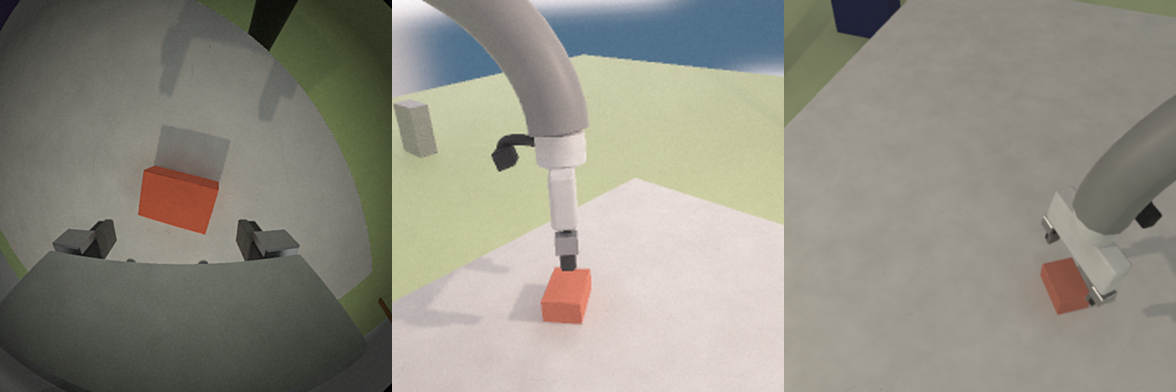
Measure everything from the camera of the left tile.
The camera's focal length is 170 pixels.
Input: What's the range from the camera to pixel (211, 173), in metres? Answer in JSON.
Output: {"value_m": 0.190}
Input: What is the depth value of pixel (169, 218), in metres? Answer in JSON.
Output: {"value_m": 0.175}
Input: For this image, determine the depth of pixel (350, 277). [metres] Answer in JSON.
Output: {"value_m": 0.210}
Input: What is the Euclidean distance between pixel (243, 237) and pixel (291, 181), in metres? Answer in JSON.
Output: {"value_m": 0.114}
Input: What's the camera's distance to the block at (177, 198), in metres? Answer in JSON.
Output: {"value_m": 0.168}
